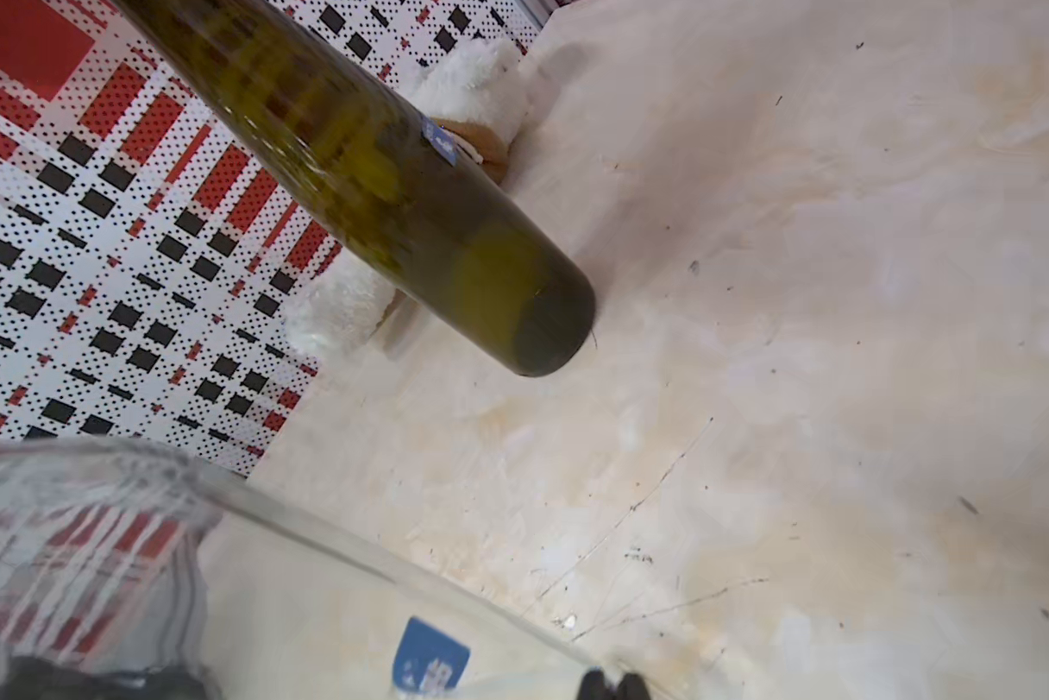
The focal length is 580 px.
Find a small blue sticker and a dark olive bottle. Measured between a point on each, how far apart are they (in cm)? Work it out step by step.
Small blue sticker: at (436, 132), depth ≈ 29.5 cm
Dark olive bottle: at (408, 204), depth ≈ 28.4 cm
Gap across the image ≈ 3.9 cm
Depth gap = 29.5 - 28.4 = 1.1 cm
Total distance = √(gap across the image² + depth gap²) = √(3.9² + 1.1²) = 4.1 cm
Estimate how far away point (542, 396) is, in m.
0.367
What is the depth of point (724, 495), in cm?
25.2
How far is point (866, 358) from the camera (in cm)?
23.9
